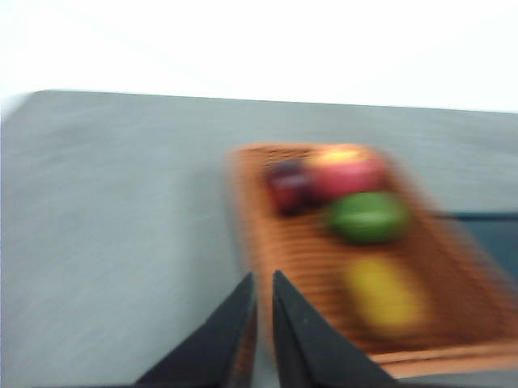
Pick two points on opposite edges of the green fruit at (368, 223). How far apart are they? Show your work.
Real span ≈ 5.3 cm
Edges: (364, 192), (371, 242)
Apparent span = √((371 − 364)² + (242 − 192)²) = 50 px
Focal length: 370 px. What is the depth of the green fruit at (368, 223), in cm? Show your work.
Distance from the camera = focal length × real span ÷ apparent span = 370 × 5.3 ÷ 50 = 39.2 cm
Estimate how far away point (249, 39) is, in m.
0.651
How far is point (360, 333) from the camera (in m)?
0.301
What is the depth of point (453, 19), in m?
0.687
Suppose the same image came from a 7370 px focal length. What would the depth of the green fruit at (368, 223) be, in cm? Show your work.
Distance from the camera = focal length × real span ÷ apparent span = 7370 × 5.3 ÷ 50 = 781.2 cm
